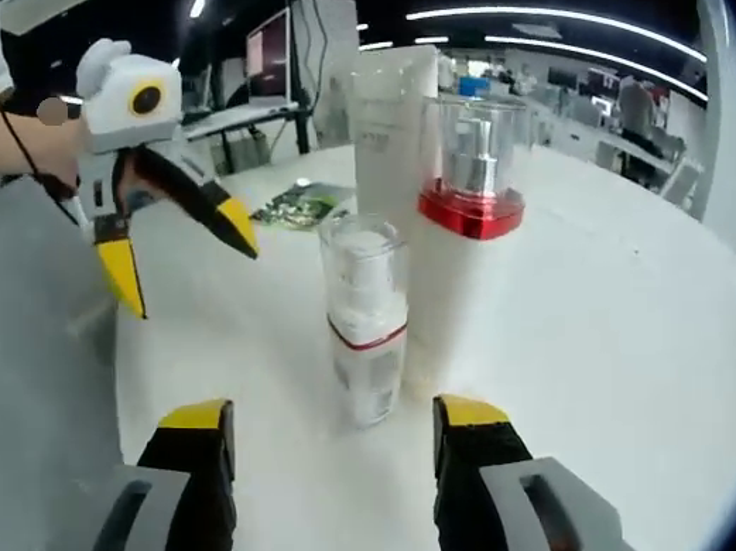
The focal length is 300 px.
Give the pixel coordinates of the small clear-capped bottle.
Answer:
[365, 334]

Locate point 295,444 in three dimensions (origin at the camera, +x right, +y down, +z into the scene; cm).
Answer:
(-4.0, 10.1, 15.5)

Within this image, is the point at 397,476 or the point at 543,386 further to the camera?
the point at 543,386

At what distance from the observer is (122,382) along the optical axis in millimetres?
174

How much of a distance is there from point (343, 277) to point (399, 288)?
0.02 meters

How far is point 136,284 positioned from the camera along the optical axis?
147 millimetres

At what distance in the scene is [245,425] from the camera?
0.16 meters

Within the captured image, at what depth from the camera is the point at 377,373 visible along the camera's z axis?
0.419ft

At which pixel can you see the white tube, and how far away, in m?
[393,143], 0.129 m

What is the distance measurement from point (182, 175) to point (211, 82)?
4.924 feet

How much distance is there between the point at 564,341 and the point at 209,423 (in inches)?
9.91

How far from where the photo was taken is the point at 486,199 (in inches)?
3.99

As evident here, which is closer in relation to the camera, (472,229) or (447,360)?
(472,229)

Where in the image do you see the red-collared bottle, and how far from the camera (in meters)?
(466, 270), 0.112 meters

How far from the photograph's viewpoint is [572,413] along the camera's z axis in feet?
0.51

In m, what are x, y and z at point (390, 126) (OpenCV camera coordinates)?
(0.012, -0.069, 0.126)

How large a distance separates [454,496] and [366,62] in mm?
178

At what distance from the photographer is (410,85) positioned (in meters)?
0.11

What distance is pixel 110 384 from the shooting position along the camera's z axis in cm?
17.8

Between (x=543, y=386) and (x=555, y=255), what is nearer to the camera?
(x=543, y=386)
